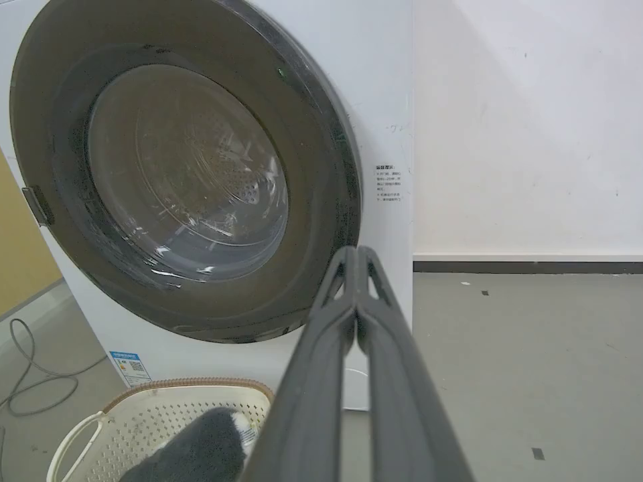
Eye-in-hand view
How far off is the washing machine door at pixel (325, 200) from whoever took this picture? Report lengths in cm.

38.5

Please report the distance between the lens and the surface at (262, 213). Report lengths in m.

0.502

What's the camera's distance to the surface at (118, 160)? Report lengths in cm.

50.6

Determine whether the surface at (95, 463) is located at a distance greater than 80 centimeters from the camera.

no

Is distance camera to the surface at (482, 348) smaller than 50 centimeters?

no

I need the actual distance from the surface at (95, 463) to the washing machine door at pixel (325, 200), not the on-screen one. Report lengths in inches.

21.1

